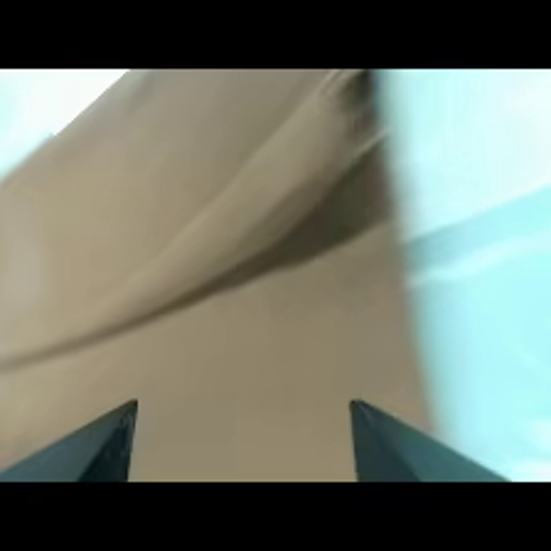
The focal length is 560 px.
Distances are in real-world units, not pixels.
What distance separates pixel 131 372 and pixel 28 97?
0.228m

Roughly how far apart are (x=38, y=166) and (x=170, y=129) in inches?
5.87

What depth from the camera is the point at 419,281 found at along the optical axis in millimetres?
261

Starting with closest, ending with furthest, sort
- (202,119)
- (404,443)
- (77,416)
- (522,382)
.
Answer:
(404,443)
(522,382)
(202,119)
(77,416)

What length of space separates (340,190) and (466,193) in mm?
62

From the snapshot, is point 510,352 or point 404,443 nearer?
point 404,443

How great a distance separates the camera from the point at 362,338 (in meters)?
0.285

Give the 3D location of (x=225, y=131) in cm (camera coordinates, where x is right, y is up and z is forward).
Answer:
(-0.8, 10.0, 32.1)

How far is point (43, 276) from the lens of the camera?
1.510 ft

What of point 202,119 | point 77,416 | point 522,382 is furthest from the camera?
point 77,416

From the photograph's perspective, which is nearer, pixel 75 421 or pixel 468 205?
pixel 468 205

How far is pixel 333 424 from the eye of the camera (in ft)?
0.992

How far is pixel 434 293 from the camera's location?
25.8 cm

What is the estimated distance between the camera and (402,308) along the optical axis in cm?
27.0

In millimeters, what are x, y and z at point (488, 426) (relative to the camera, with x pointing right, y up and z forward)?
(111, -54, 251)

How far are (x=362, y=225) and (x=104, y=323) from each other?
0.724 feet

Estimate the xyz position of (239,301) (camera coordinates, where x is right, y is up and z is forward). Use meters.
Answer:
(0.000, 0.003, 0.333)

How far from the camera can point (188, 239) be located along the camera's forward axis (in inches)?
13.90

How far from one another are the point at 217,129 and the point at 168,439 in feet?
0.679

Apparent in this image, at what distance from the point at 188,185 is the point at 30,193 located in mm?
175

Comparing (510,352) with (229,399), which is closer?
(510,352)

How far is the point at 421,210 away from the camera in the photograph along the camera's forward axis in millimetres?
255

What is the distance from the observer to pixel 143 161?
0.368 m
